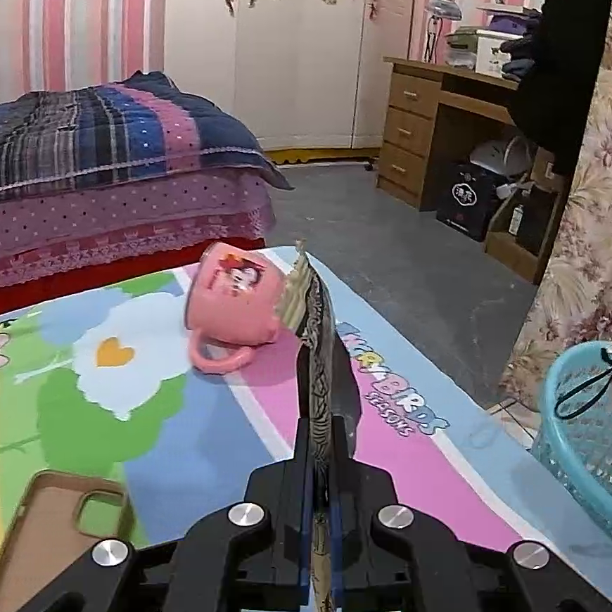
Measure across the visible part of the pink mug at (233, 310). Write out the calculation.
True size ≈ 9.7 cm
Edge pixels: (229, 372), (238, 249)
Apparent size = sqrt((238 - 229)^2 + (372 - 249)^2) = 123 px
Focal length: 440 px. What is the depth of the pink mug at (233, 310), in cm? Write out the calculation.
Distance from the camera = focal length * true size / apparent size = 440 * 9.7 / 123 = 34.7 cm
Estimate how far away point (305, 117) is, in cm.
241.4
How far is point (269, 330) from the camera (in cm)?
33.9
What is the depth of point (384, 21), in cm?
222.9
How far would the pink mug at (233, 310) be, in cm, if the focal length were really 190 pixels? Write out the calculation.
Distance from the camera = focal length * true size / apparent size = 190 * 9.7 / 123 = 15.0 cm
